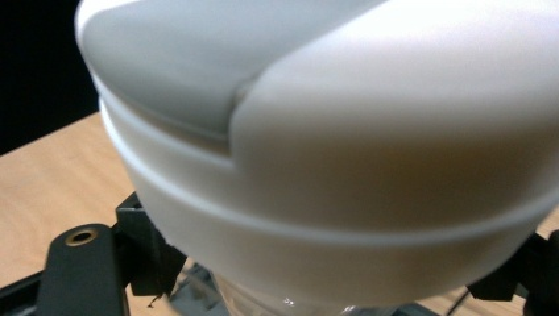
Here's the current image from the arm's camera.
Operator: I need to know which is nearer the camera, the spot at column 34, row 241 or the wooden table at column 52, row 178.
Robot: The spot at column 34, row 241.
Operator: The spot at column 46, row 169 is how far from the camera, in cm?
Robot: 36.7 cm.
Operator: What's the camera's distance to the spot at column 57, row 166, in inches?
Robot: 14.6 in.
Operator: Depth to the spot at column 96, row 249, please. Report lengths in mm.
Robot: 61 mm.
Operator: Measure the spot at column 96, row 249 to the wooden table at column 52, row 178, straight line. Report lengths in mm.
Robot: 381 mm.
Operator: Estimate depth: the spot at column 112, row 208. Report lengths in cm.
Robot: 31.6 cm.
